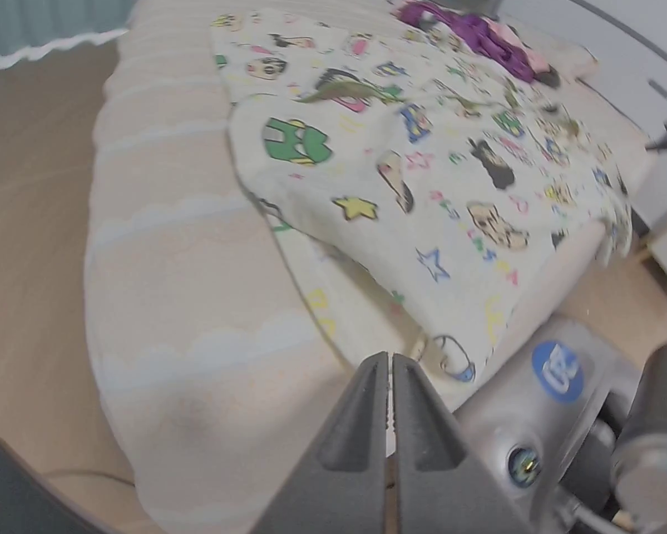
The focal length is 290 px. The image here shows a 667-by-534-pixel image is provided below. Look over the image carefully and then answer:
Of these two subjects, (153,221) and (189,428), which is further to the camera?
(153,221)

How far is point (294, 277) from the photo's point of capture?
13.9 centimetres

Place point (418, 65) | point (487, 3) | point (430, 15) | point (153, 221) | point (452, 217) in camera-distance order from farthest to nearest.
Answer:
1. point (487, 3)
2. point (430, 15)
3. point (418, 65)
4. point (452, 217)
5. point (153, 221)

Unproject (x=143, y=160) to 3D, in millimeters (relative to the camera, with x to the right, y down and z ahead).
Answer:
(-126, -62, 165)

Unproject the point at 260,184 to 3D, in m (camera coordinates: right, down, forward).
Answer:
(-0.041, -0.043, 0.154)

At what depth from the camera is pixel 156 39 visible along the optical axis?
25.7 centimetres

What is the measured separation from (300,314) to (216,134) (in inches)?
5.44

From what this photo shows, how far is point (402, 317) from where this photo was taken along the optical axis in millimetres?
134

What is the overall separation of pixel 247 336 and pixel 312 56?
1.041ft

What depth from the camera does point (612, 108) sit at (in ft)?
3.00

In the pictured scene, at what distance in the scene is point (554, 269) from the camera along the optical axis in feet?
0.61

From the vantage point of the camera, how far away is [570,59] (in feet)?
2.98

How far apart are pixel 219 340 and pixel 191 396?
0.084 feet

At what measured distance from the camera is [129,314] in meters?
0.12

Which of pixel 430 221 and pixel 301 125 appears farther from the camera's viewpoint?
pixel 301 125

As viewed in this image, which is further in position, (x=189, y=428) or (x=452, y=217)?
(x=452, y=217)

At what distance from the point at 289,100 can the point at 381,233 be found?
146mm

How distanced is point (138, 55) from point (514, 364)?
587 millimetres

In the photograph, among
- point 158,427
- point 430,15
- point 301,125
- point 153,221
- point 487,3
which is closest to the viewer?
point 158,427

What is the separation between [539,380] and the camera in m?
0.32

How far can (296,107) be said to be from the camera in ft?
0.65

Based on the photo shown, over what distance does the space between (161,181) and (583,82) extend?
199.3 cm

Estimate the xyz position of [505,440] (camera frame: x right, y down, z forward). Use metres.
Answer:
(0.183, 0.207, 0.273)
